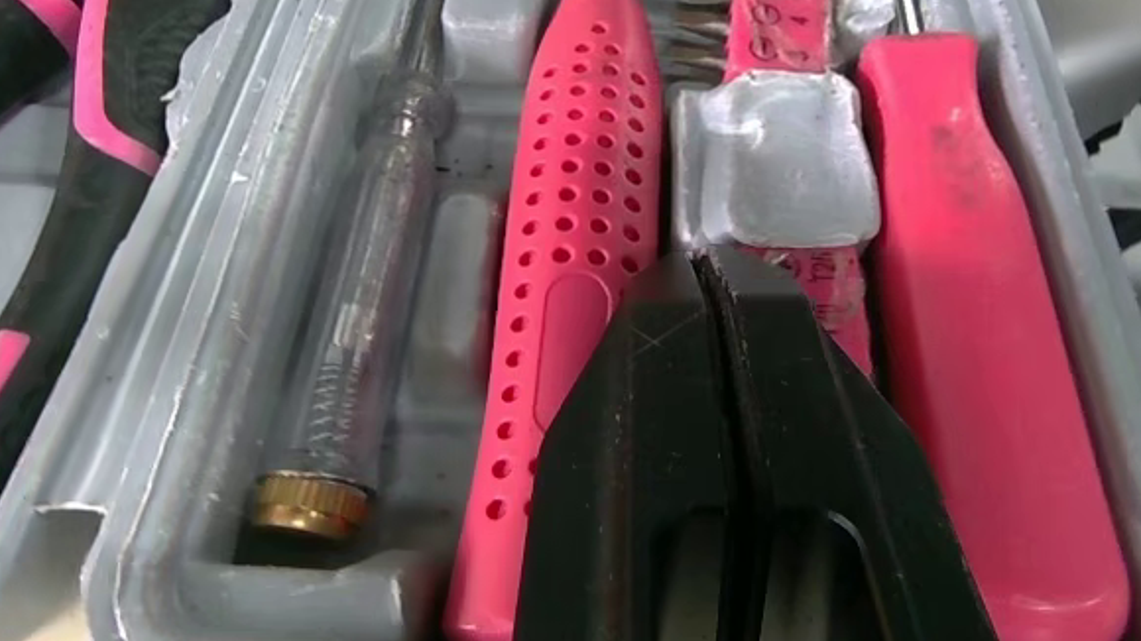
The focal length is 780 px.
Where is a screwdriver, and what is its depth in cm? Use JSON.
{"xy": [980, 374], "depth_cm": 9.5}
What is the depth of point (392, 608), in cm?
7.8
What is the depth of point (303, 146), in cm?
10.8
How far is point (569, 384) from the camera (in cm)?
9.5
